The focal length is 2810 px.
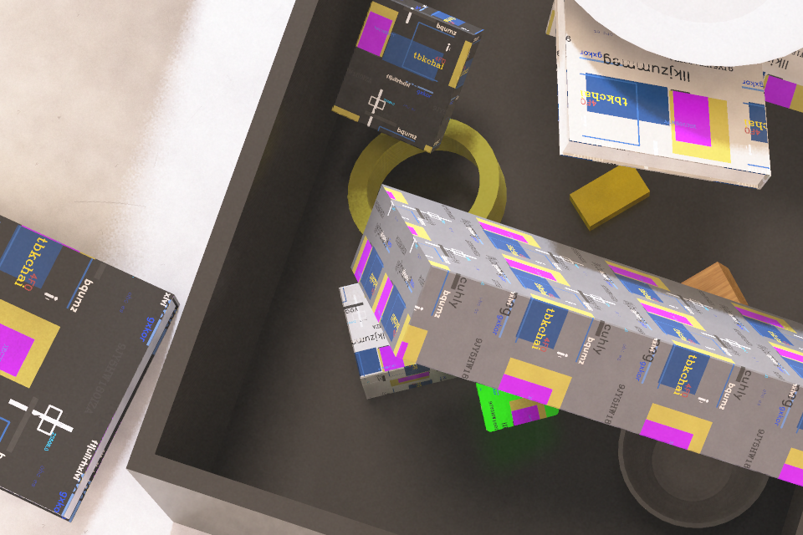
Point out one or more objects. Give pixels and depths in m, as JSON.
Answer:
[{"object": "block", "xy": [609, 196], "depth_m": 1.901}]

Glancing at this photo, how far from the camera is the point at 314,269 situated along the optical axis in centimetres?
191.3

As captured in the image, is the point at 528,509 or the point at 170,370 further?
the point at 528,509

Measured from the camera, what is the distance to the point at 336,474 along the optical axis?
188.0 cm

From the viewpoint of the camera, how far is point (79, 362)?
6.159ft

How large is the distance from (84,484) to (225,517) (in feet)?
0.562

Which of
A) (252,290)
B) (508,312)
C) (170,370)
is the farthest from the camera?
(252,290)

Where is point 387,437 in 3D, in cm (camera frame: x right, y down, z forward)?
(-0.9, 11.4, 188.4)

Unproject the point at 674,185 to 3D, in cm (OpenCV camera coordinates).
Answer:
(18.6, -5.6, 191.5)

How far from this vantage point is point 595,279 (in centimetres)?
168.5

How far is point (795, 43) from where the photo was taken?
5.695 ft

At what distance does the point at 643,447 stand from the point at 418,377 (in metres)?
0.156

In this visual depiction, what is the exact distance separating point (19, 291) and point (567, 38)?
1.389 ft

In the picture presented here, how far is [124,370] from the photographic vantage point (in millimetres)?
1875

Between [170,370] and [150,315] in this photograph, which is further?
[150,315]

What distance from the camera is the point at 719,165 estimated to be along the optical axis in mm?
1717

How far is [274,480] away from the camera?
188.1cm

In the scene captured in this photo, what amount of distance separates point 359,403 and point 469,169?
0.587ft
